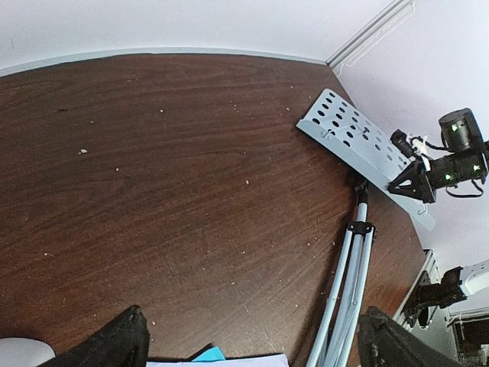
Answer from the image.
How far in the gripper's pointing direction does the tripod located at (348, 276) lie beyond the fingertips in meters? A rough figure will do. approx. 0.27 m
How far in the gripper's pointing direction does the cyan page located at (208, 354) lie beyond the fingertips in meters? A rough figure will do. approx. 0.11 m
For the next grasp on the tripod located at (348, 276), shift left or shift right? right
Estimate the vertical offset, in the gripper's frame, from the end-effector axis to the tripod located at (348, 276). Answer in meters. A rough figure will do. down by 0.23 m
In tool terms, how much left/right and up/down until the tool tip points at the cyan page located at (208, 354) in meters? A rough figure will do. left by 0.06 m, down by 0.22 m
